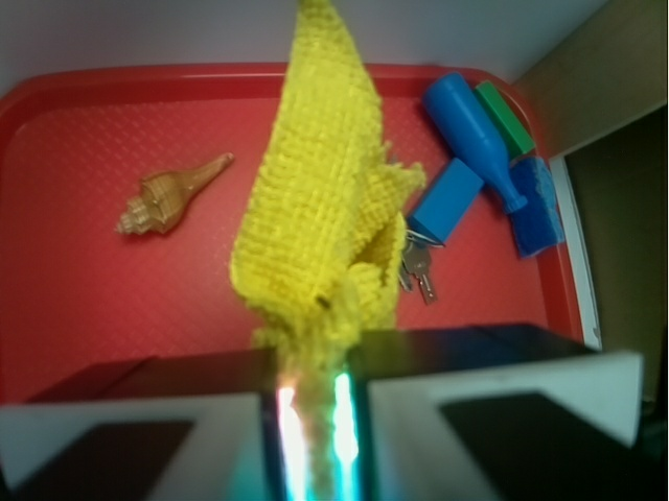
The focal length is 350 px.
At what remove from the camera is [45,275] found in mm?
198

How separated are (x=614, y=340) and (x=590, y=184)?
13.2cm

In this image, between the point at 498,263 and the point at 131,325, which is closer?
the point at 131,325

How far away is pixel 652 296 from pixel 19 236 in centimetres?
44.0

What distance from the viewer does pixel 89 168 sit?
0.21 metres

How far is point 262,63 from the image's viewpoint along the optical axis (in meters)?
0.23

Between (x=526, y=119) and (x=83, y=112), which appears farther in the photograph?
(x=526, y=119)

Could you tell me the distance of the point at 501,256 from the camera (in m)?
0.26

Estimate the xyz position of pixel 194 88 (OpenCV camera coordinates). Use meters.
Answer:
(-0.083, -0.113, 0.227)

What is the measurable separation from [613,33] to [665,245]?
15.3 centimetres

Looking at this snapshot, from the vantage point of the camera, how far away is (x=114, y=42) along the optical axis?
0.642 feet

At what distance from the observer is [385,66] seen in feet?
0.83

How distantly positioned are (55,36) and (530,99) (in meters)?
0.35

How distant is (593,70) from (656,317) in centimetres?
18.8

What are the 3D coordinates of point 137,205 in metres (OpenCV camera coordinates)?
(-0.102, -0.028, 0.192)

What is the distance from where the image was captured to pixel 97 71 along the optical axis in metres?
0.21

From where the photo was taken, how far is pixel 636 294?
24.7 centimetres

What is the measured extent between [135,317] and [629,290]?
1.180ft

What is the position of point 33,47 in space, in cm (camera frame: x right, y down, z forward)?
(-17.0, -12.5, 18.3)

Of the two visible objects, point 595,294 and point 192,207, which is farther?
point 595,294

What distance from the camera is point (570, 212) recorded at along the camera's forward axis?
0.29 m
